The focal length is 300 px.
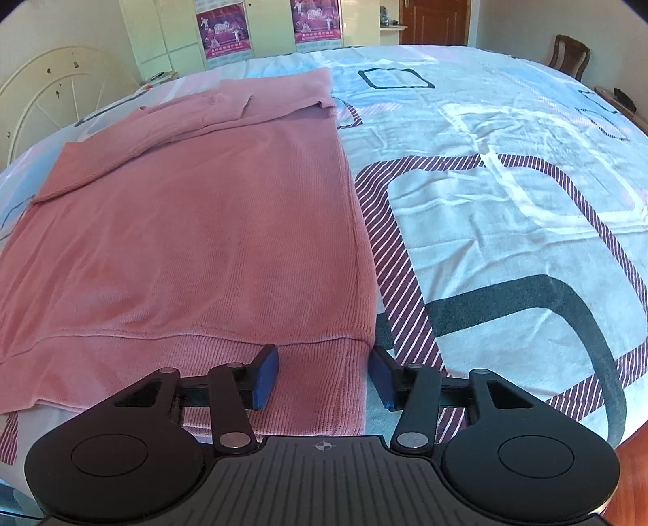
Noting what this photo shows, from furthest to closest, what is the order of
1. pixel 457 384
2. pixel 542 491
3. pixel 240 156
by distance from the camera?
1. pixel 240 156
2. pixel 457 384
3. pixel 542 491

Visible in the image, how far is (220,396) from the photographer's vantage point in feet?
0.245

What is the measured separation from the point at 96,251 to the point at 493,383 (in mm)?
293

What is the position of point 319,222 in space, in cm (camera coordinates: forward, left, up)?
(21.2, 0.3, 4.1)

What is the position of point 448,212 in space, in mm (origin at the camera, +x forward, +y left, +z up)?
(216, -96, 53)

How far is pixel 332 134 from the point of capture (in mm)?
291

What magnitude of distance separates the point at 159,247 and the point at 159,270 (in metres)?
0.026

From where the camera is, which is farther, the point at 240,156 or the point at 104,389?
the point at 240,156

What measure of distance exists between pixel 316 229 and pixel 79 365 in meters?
0.198

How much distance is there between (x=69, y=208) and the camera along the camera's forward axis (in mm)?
277

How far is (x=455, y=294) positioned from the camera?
17.5cm

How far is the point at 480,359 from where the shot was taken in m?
0.148

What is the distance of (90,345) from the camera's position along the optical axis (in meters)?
0.160

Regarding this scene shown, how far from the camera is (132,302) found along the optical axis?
0.178 meters

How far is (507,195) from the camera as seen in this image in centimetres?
22.5

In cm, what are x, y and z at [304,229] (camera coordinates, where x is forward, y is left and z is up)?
(20.9, 1.4, 3.6)

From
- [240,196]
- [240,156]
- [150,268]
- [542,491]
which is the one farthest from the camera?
[240,156]

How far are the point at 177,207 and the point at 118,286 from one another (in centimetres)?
8.7

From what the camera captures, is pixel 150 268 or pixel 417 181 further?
pixel 417 181

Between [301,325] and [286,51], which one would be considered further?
[286,51]

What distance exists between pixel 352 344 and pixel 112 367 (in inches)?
5.95

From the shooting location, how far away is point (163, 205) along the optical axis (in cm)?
23.9

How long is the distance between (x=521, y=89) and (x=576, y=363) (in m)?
0.534
